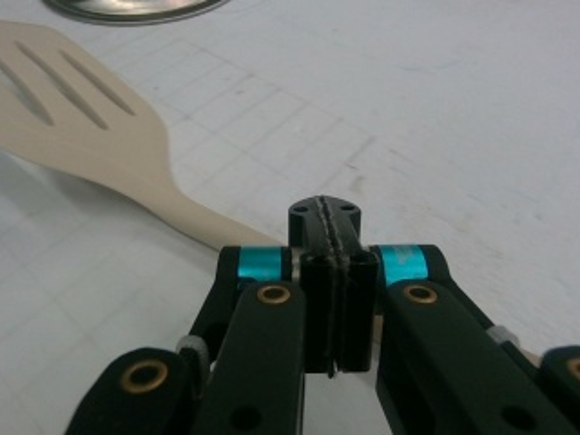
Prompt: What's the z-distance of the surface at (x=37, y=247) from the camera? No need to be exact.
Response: ~0.14 meters

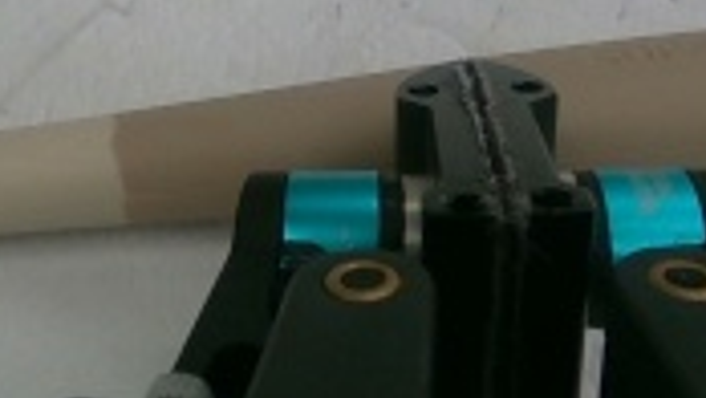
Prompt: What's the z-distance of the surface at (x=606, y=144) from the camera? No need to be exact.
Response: ~0.10 meters

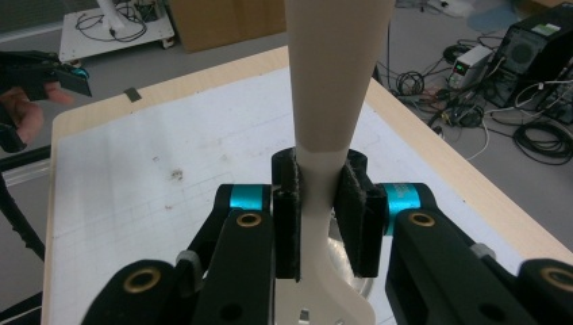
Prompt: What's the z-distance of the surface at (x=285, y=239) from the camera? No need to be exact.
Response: ~0.08 meters

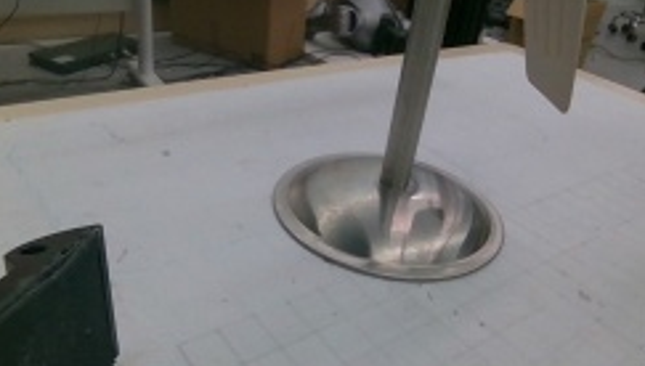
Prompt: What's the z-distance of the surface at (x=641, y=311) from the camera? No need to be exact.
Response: ~0.31 meters

